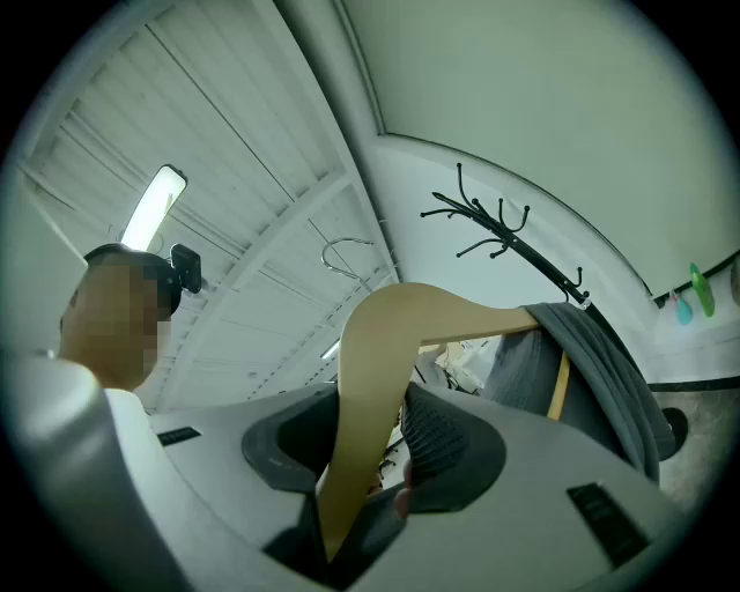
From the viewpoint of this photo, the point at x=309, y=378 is 3.91 meters away.
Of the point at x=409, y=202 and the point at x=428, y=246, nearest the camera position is the point at x=409, y=202.
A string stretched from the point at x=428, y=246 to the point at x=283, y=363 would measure 3.18 meters.
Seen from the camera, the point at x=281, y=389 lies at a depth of 3.28 meters.
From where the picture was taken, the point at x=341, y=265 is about 2.42 meters away.
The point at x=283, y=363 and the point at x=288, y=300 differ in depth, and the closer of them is the point at x=288, y=300.
